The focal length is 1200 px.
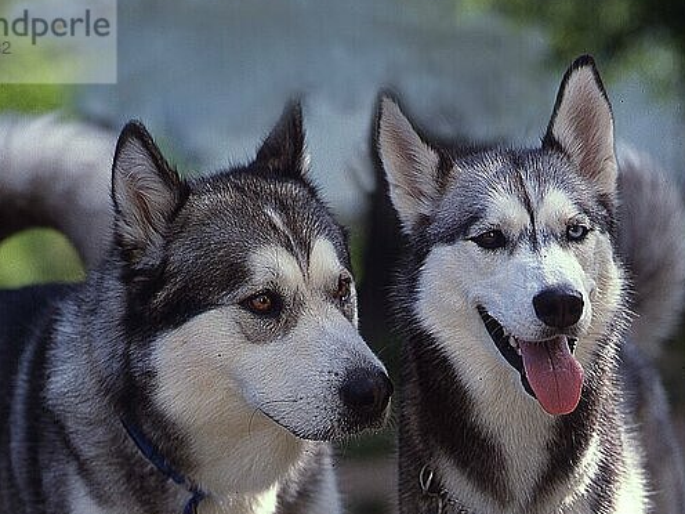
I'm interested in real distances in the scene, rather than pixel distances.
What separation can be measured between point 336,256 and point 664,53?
1860 mm

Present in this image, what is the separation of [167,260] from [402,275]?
0.55 m

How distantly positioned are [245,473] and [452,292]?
2.10 feet

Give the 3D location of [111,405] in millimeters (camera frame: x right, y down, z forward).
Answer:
(-538, 345, 2781)

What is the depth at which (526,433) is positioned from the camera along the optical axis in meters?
2.70

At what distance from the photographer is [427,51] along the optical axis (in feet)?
13.1

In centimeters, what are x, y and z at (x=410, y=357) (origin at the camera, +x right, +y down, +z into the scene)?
(16, 23, 279)

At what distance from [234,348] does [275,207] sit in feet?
1.15

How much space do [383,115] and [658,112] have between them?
1.54 metres

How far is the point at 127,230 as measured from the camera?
8.79 ft

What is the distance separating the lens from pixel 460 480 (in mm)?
2707

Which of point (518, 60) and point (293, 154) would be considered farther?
point (518, 60)

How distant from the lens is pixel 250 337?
8.41 feet

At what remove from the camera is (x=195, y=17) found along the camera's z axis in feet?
12.9

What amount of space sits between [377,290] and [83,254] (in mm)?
933

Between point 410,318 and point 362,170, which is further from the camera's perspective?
point 362,170

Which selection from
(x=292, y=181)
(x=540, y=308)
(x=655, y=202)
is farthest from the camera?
(x=655, y=202)

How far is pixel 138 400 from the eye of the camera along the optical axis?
2.70m

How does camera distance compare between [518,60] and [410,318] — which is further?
[518,60]

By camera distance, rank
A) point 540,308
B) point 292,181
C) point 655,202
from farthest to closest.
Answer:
point 655,202, point 292,181, point 540,308

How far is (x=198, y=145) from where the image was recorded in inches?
156

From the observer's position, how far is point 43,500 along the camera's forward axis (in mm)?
2880

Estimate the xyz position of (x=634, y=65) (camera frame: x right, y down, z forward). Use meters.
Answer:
(0.97, -0.64, 4.01)
